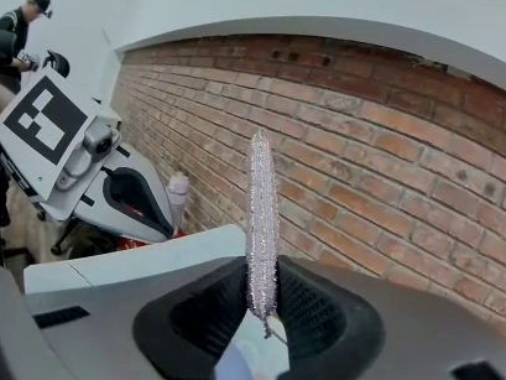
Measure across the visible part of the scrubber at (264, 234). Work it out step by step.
Actual size ≈ 1.9 cm
Edges: (247, 235), (278, 234)
Size in pixels = √((278 − 247)² + (235 − 234)²) = 31 px
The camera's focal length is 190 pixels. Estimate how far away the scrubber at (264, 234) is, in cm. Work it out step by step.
Distance = focal length × actual size ÷ size in pixels = 190 × 1.9 ÷ 31 = 11.6 cm
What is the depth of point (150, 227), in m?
0.17
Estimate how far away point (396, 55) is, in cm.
40.0
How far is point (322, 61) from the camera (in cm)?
51.8
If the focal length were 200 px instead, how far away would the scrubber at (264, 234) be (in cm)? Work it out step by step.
Distance = focal length × actual size ÷ size in pixels = 200 × 1.9 ÷ 31 = 12.3 cm
